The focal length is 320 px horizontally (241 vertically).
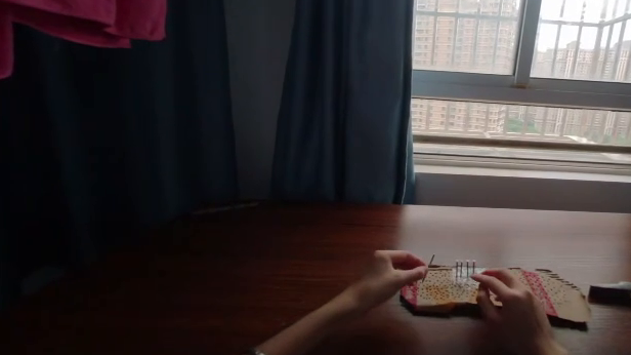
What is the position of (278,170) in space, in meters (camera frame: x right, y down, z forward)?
(-0.097, -0.031, 1.091)

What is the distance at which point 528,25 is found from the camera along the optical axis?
2.400ft

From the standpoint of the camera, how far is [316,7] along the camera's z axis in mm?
743

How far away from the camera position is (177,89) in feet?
2.967

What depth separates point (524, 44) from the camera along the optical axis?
0.786 m

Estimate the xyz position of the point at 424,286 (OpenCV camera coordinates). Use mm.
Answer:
(165, 224, 534)

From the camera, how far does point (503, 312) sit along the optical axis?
392mm

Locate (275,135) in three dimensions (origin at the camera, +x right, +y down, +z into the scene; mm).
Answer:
(-115, -166, 1077)

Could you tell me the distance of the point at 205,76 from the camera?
90.4 centimetres

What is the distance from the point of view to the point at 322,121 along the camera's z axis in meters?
0.892

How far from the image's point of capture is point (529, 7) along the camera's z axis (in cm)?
70.8

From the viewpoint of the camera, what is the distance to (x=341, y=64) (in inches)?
30.85
